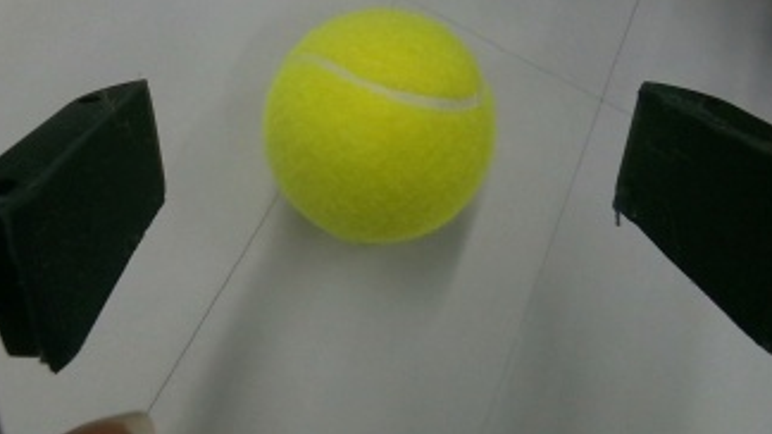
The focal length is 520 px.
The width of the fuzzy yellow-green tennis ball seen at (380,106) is 6.0 cm.
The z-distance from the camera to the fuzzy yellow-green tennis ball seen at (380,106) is 12.1 cm.
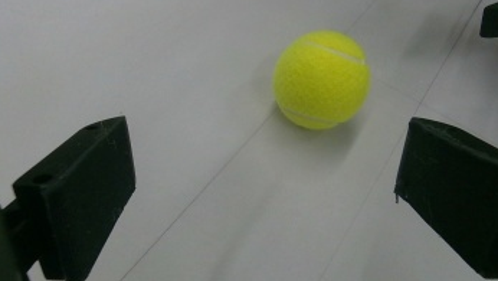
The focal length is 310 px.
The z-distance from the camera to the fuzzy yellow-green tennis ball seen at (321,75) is 19.2 cm.
